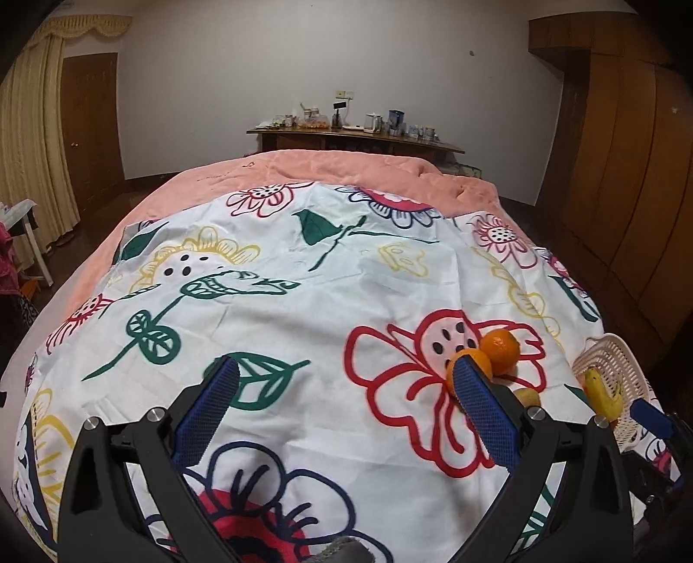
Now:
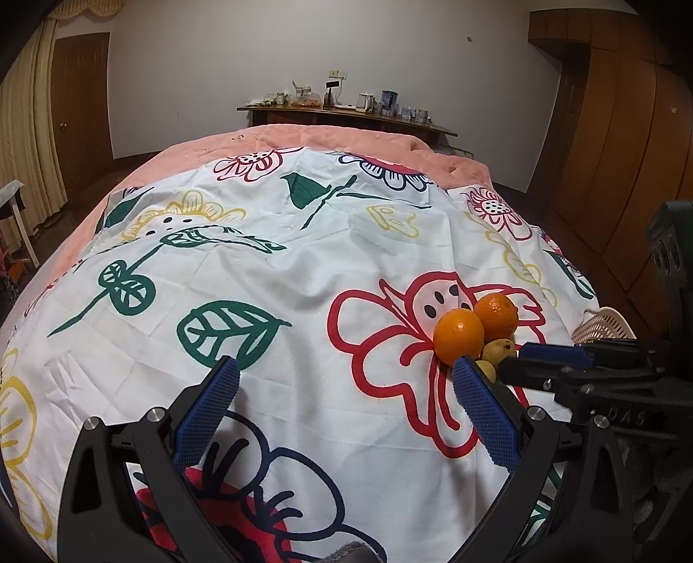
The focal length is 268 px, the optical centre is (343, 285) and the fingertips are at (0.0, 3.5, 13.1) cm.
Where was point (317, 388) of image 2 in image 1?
[331, 418]
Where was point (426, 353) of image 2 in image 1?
[433, 386]
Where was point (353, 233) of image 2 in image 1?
[365, 279]
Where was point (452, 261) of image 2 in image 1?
[459, 298]
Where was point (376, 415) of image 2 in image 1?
[385, 440]
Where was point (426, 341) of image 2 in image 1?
[433, 376]
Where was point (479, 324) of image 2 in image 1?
[485, 357]
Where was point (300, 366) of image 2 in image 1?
[315, 399]
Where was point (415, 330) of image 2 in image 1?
[423, 366]
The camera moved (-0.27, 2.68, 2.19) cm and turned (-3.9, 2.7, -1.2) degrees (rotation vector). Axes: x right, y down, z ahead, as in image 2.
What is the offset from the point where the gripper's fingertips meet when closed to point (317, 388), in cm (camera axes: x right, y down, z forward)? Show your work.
Match in image 1: (331, 418)
Lens distortion: too large to triangulate
Estimated depth ≈ 13.9 cm
Right of the camera ≈ -1.5 cm
Down from the camera ≈ 5.7 cm
Offset = (right, down, depth) - fingertips = (-1.5, 5.7, 13.9) - (0.0, 3.5, 13.1) = (-1.5, 2.2, 0.8) cm
Would the fingertips close on that exact spot? no
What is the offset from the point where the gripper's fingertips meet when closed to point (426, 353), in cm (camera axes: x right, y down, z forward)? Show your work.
Match in image 1: (433, 386)
Lens distortion: too large to triangulate
Estimated depth ≈ 16.7 cm
Right of the camera ≈ 5.5 cm
Down from the camera ≈ 4.5 cm
Offset = (right, down, depth) - fingertips = (5.5, 4.5, 16.7) - (0.0, 3.5, 13.1) = (5.5, 1.0, 3.6) cm
Would the fingertips close on that exact spot? no
